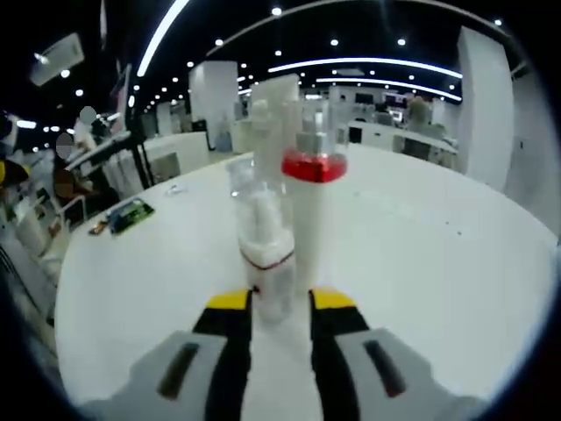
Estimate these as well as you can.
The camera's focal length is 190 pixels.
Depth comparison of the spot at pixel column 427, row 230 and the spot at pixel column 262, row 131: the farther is the spot at pixel column 427, row 230.
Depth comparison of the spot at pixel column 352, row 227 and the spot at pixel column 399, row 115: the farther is the spot at pixel column 399, row 115.
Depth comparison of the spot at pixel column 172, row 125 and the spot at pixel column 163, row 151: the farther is the spot at pixel column 172, row 125.
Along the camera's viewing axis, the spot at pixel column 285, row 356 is 111 millimeters out.
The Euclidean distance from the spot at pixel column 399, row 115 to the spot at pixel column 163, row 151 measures 4705 millimeters.
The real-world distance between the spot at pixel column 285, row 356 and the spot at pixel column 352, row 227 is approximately 196 millimeters.
